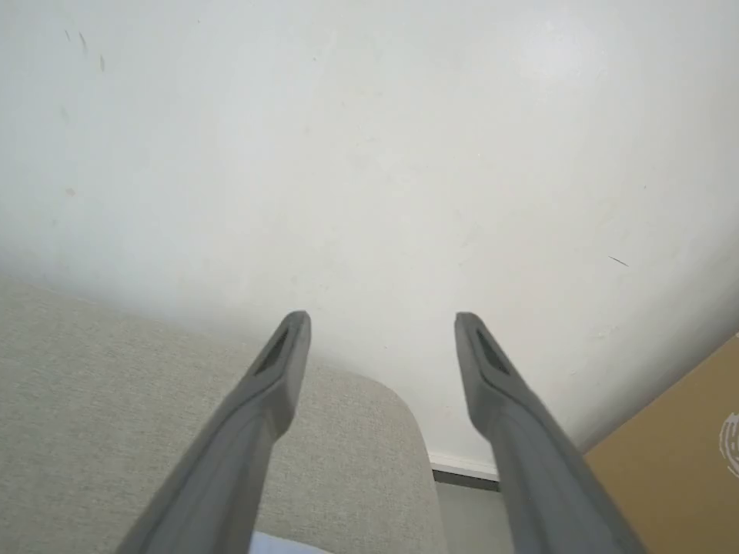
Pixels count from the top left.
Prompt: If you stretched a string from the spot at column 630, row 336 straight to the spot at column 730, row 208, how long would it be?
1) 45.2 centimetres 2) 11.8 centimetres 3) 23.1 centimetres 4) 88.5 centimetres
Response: 3

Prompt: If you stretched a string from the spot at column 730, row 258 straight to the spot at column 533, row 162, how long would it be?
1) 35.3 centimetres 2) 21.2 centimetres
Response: 1

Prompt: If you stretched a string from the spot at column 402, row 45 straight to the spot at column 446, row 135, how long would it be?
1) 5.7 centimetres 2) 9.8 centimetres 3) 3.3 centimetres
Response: 2

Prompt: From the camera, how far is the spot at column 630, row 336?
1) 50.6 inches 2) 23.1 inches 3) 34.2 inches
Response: 2

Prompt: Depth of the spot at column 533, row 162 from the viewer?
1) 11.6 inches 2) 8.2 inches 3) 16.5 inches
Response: 3

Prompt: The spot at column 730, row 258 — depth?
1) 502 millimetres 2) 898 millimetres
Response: 1

